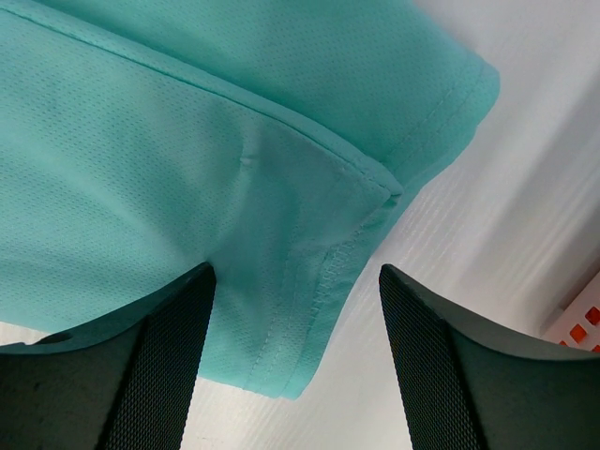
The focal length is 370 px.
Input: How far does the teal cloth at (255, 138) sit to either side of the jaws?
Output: Left by 1.3 cm.
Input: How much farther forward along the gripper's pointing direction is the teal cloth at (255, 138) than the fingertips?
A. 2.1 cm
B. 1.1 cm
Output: A
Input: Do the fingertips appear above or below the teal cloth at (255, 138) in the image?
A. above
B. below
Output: B
